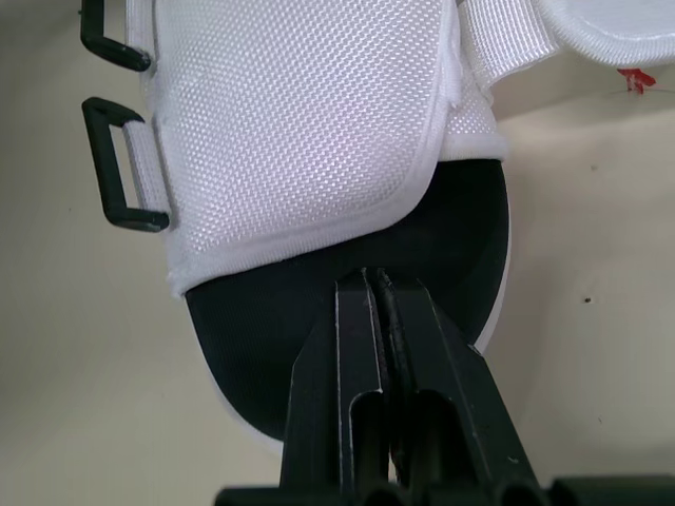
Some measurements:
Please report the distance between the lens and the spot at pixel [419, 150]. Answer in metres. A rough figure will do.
~0.09 meters

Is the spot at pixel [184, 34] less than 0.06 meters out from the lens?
No

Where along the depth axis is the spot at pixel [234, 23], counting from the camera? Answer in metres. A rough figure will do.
~0.10 meters

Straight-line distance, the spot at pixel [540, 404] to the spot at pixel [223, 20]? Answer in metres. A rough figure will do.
~0.13 meters

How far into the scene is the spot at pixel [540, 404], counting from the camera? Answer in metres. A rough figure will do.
~0.11 meters

